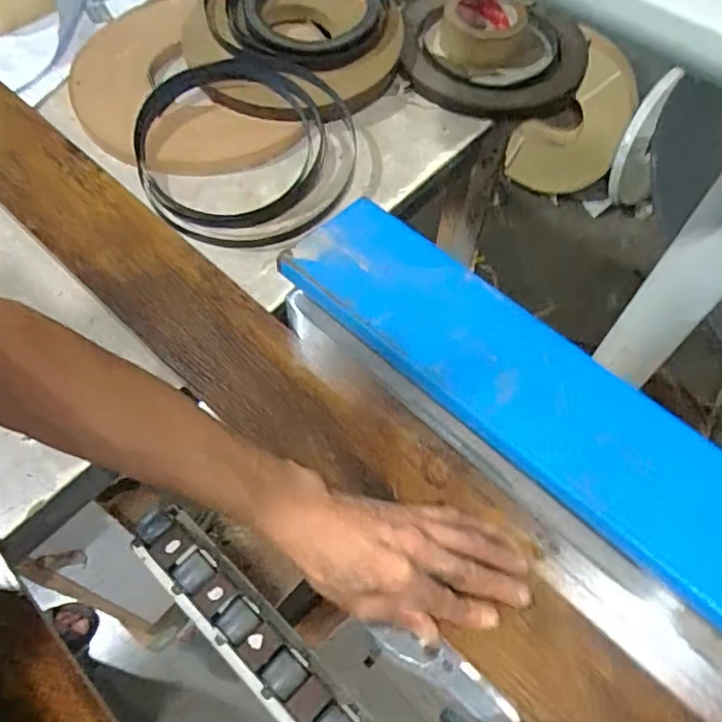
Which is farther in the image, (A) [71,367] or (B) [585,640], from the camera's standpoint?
(B) [585,640]

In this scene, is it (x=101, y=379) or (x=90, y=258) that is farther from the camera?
(x=90, y=258)

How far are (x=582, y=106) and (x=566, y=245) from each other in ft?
1.272

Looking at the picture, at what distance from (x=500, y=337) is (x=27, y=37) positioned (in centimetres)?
71.4

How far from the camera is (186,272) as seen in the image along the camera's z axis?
0.580 m

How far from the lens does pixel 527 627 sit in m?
0.427

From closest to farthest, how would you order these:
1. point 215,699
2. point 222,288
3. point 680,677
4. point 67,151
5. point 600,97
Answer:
point 680,677 < point 222,288 < point 67,151 < point 215,699 < point 600,97

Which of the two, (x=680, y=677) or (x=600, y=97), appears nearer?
(x=680, y=677)

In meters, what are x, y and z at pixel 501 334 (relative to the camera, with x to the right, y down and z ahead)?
(0.101, -0.018, 0.451)

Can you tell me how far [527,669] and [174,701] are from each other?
1010mm

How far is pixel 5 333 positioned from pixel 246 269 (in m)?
0.294

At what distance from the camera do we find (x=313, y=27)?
800mm

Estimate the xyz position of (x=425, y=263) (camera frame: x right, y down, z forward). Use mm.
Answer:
(50, -74, 486)

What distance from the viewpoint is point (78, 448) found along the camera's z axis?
39.3cm

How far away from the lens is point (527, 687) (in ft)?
1.334

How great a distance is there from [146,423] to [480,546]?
0.240m

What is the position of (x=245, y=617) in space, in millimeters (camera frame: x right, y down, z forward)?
(-84, 187, 446)

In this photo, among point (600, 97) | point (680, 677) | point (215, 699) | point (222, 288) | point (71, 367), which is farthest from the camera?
point (600, 97)

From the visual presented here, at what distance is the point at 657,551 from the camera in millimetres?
387

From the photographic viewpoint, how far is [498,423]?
0.420m

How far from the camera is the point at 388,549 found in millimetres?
400

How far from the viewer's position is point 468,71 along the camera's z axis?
792mm

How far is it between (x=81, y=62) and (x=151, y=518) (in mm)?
568
